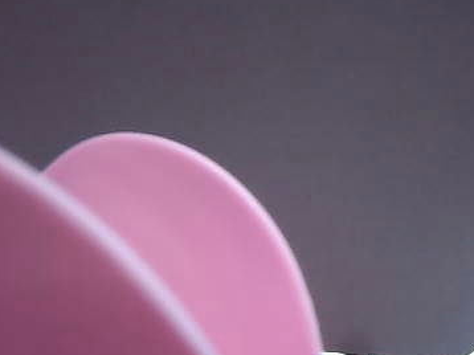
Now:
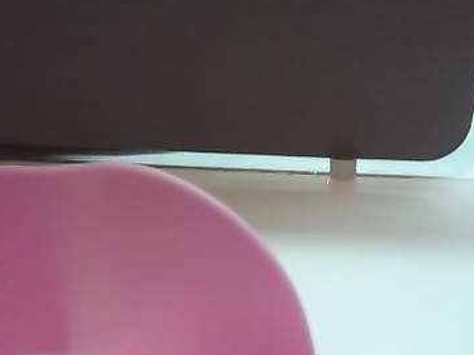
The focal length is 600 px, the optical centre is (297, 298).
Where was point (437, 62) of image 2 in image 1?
[453, 263]
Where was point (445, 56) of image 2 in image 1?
[461, 257]
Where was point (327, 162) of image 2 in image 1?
out of view
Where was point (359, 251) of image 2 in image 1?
out of view
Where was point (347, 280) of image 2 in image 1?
out of view
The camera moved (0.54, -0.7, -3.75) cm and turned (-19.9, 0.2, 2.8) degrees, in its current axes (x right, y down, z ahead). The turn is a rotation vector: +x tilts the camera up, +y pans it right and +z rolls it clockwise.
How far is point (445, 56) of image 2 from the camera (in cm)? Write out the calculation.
Match in image 1: (461, 257)
Lens distortion: small
With the camera's turn undone = (461, 257) rotated by (19.9, -0.2, -2.8) degrees = (466, 24)
Parallax in y = 24 − 56 = -32 px
Pixels from centre = 24 − 298 = -274 px
Depth = (focal length × move down − pixels from centre × move ahead) ÷ parallax = (600 × (-0.7) − (-274) × (-3.75)) ÷ (-32) = (-420 − 1027.5) ÷ (-32) = -1447.5 ÷ (-32) = 45.2 cm
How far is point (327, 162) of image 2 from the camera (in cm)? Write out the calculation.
Match in image 1: out of view, so can't triangulate
Estimated depth ≈ 55.0 cm
